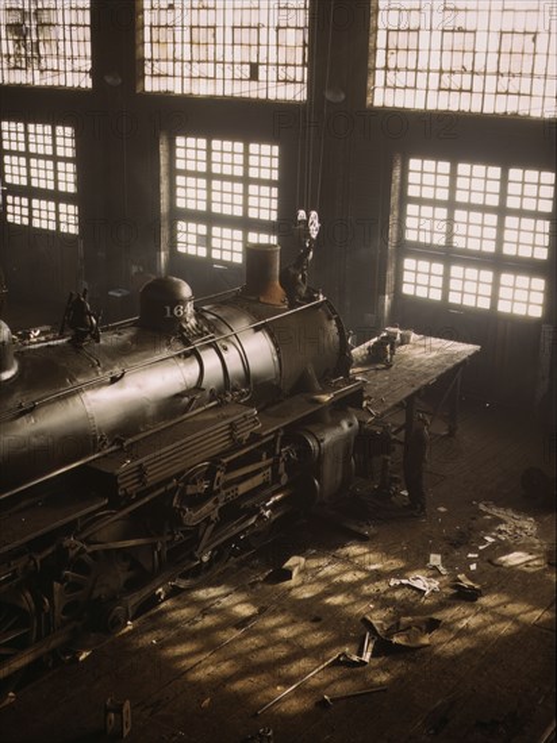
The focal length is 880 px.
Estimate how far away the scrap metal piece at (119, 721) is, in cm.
656.2
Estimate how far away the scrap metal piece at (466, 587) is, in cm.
868.0
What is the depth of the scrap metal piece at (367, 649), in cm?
774.8
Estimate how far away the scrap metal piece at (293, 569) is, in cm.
893.8
